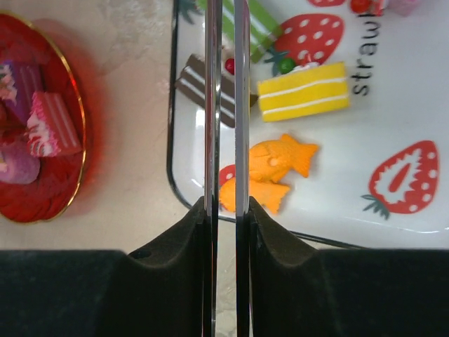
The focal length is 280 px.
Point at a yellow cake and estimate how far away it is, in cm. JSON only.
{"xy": [313, 90], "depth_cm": 19.9}
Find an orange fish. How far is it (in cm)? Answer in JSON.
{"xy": [273, 158], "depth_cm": 22.7}
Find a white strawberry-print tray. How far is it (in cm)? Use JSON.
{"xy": [374, 191], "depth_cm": 22.1}
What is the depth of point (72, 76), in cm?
26.6
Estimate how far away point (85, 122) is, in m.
0.272
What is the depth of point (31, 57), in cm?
31.5
